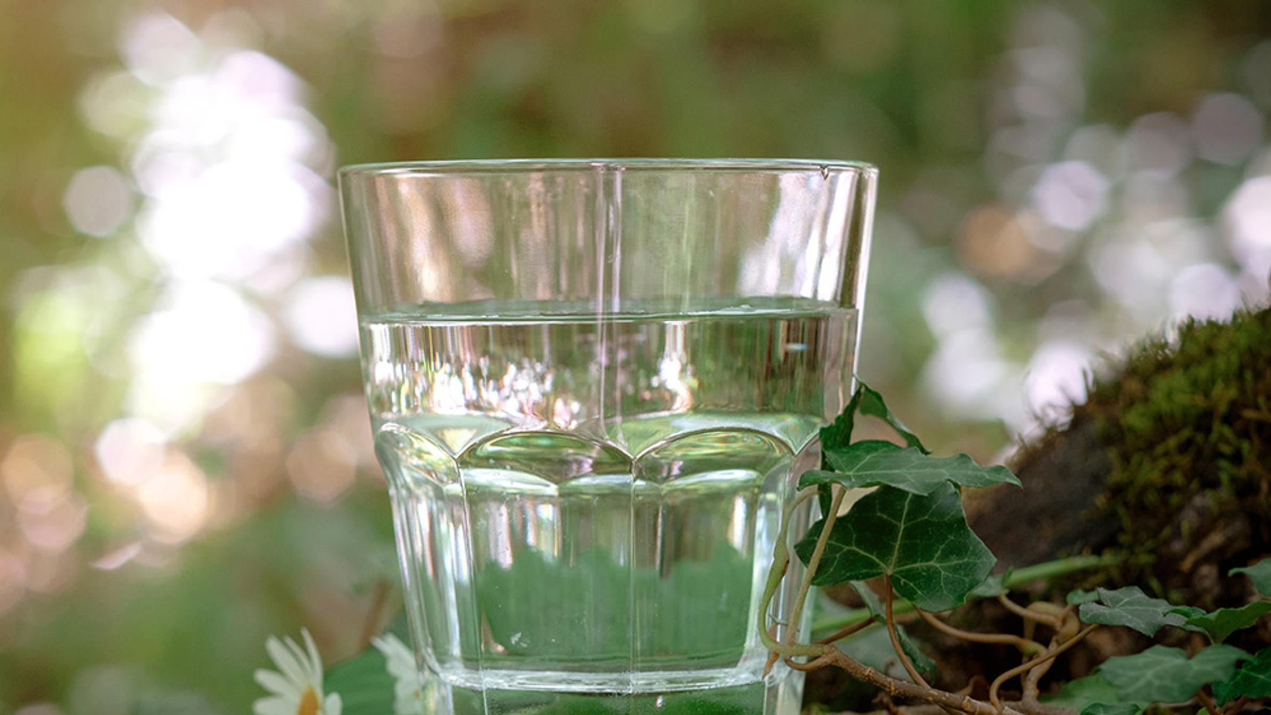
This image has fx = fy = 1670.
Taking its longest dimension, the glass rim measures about 3.3 in.
